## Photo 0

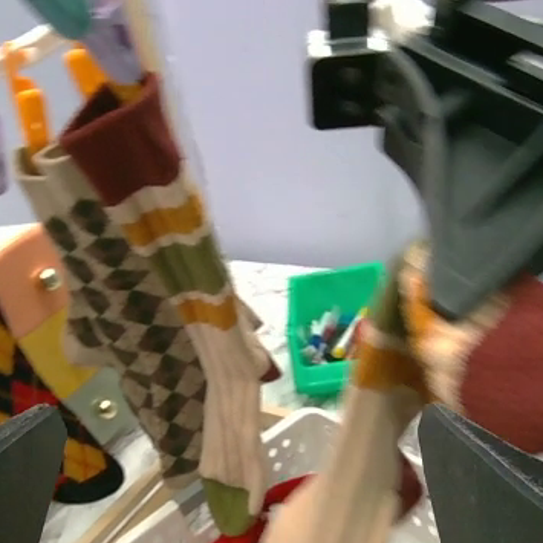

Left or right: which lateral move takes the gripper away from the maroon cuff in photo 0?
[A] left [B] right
B
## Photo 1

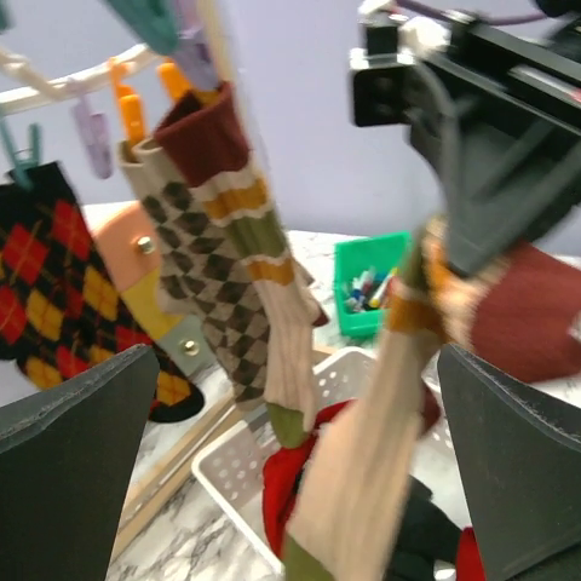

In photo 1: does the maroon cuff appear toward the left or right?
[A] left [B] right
A
